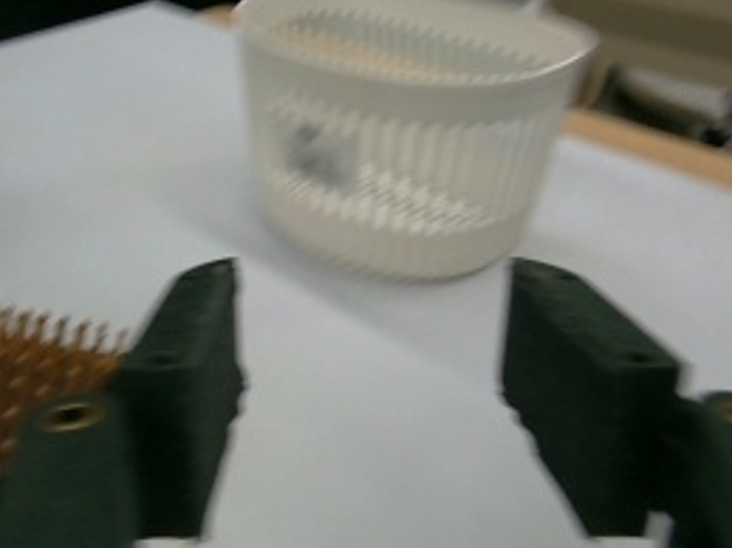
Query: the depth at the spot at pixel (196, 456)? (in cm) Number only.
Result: 8
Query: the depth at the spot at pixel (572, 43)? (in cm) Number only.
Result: 28
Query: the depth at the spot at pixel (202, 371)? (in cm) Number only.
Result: 8
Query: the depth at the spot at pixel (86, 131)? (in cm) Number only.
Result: 39
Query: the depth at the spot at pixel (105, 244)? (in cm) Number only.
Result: 30
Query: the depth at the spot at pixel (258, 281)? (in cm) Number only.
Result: 28
